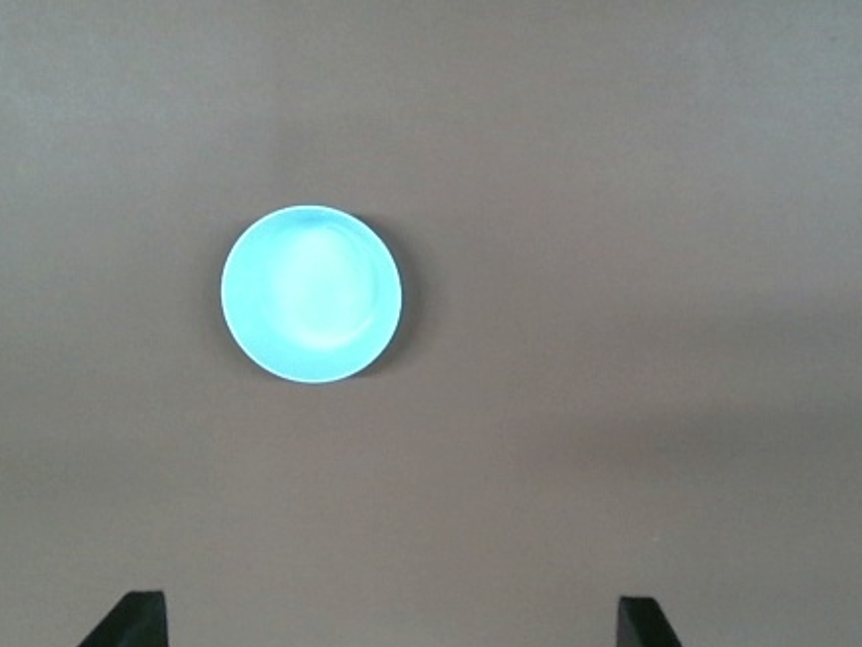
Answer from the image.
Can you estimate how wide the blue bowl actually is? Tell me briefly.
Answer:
122 millimetres
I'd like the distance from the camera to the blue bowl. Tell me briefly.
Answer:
552 millimetres or so.
